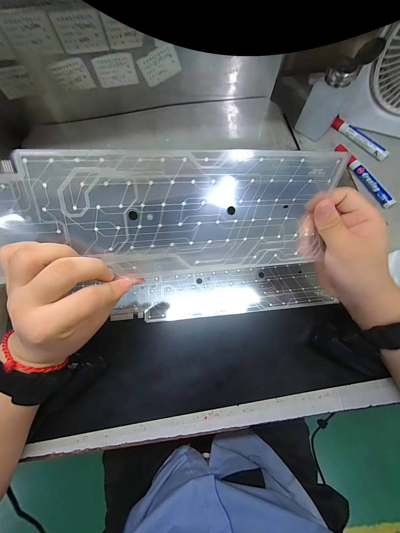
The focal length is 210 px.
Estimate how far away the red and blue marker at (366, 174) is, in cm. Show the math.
Edge pixels: (337, 145), (390, 206)
True size across the view ≈ 14.1 cm
Apparent size = √((390 - 337)² + (206 - 145)²) = 81 px
Depth = focal length · true size / apparent size = 210 · 14.1 / 81 = 36.6 cm
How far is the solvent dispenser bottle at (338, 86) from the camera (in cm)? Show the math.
Edge pixels: (375, 38), (307, 138)
True size across the view ≈ 20.4 cm
Apparent size = √((375 - 307)² + (138 - 38)²) = 121 px
Depth = focal length · true size / apparent size = 210 · 20.4 / 121 = 35.4 cm
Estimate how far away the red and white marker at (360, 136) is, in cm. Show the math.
Edge pixels: (333, 120), (385, 157)
True size across the view ≈ 12.0 cm
Apparent size = √((385 - 333)² + (157 - 120)²) = 64 px
Depth = focal length · true size / apparent size = 210 · 12.0 / 64 = 39.4 cm
